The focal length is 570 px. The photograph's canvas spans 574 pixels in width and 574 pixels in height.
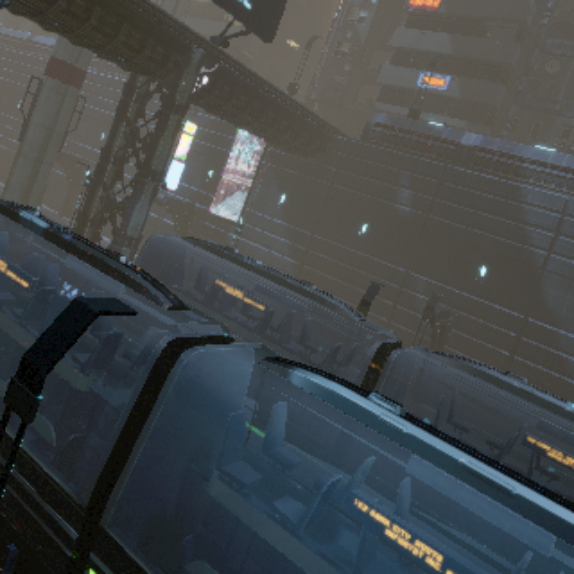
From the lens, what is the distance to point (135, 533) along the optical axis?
358 inches

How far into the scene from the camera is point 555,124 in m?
39.7

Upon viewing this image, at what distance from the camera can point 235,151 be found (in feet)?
122

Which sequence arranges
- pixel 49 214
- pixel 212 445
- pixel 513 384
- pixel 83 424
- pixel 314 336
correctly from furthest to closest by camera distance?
1. pixel 49 214
2. pixel 314 336
3. pixel 513 384
4. pixel 83 424
5. pixel 212 445

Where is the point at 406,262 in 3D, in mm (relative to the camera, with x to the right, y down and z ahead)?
(6260, -1556, 31637)

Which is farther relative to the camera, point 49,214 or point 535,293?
point 49,214

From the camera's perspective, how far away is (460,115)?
40.1m

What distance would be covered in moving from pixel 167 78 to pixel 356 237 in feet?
46.9

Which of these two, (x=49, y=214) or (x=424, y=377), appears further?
(x=49, y=214)

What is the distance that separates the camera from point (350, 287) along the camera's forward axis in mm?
32861

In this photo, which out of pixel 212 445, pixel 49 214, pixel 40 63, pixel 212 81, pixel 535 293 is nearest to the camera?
pixel 212 445

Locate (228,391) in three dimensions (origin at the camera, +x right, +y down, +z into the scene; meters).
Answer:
(-1.01, 1.64, 9.82)

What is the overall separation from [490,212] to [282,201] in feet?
39.6

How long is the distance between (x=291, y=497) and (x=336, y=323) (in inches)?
999

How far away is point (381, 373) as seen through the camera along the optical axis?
13952mm

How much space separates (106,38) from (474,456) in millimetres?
17721

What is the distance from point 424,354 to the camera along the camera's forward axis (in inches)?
1219

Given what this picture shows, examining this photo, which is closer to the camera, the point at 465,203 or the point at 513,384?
the point at 513,384

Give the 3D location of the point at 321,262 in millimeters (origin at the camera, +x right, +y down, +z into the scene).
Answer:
(1889, -1645, 33729)

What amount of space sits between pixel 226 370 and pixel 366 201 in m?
24.5

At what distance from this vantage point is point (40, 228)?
441 inches

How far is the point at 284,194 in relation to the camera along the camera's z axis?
35.2m

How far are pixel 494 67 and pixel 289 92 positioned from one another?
14254 millimetres
